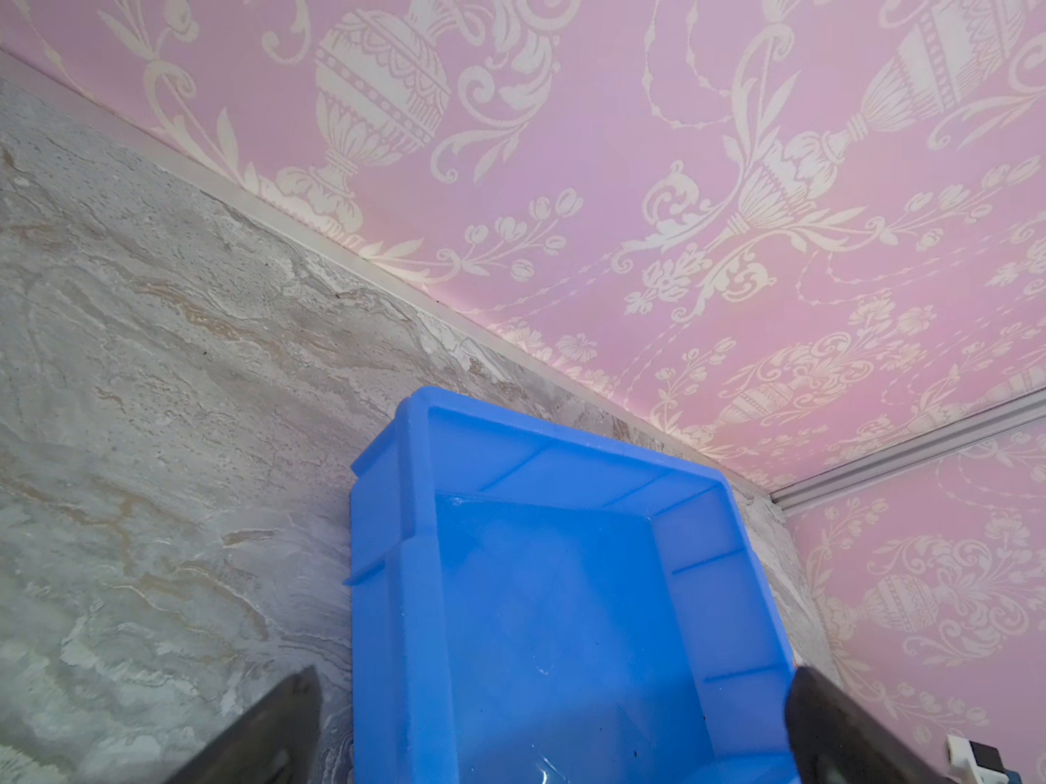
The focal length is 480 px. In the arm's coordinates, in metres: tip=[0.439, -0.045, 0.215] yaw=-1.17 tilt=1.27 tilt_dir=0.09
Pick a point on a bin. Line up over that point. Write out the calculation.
Bin: pixel (406, 518)
Spot straight below the gripper: (223, 775)
Offset right in the picture: about 0.016 m
Offset up in the picture: about 0.084 m
Picture right, in the arm's axes = (cos(yaw), sin(yaw)) = (cos(-1.17), sin(-1.17)) = (0.390, -0.921)
Picture up, in the arm's axes = (-sin(yaw), cos(yaw)) = (0.921, 0.390)
Move = offset right * picture right + offset up * picture up = 0.016 * (0.390, -0.921) + 0.084 * (0.921, 0.390) = (0.084, 0.018) m
New position = tip + move = (0.439, -0.045) + (0.084, 0.018) = (0.523, -0.027) m
Distance to move = sqrt(0.084^2 + 0.018^2) = 0.086 m
Lined up before the move (within 0.02 m)? 0.086 >= 0.02, so no
